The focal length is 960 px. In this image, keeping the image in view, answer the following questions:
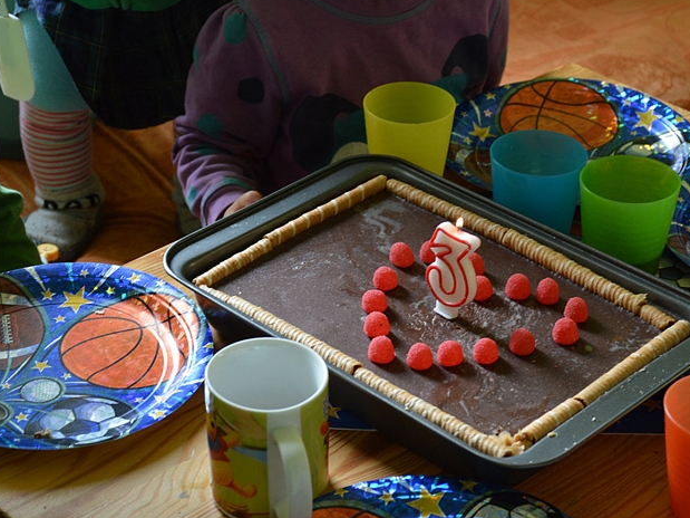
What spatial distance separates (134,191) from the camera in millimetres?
1920

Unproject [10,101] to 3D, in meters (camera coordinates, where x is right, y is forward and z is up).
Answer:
(-0.68, 1.96, 0.32)

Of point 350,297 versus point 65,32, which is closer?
point 350,297

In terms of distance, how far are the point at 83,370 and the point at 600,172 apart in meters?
0.53

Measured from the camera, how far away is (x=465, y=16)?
1267 millimetres

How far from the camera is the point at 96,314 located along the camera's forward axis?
0.87 m

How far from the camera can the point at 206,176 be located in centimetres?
111

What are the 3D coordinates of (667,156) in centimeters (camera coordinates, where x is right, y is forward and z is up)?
(37, 110, 12)

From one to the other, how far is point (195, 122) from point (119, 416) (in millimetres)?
503

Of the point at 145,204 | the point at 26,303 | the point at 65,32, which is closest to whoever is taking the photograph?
the point at 26,303

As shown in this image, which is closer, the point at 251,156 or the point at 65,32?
the point at 251,156

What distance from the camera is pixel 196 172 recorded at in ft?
3.67

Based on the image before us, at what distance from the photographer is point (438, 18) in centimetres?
124

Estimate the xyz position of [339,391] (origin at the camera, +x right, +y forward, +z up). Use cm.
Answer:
(0, 75, -10)

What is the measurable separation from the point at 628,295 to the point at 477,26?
59cm

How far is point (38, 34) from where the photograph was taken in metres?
1.61

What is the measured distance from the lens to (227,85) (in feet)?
3.81

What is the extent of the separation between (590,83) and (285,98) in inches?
15.4

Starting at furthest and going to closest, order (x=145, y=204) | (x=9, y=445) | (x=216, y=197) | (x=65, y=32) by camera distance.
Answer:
(x=145, y=204)
(x=65, y=32)
(x=216, y=197)
(x=9, y=445)

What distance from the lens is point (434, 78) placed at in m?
1.26

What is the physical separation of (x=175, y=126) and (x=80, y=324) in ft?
1.39

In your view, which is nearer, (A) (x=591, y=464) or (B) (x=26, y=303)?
(A) (x=591, y=464)

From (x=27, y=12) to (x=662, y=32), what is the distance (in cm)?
139
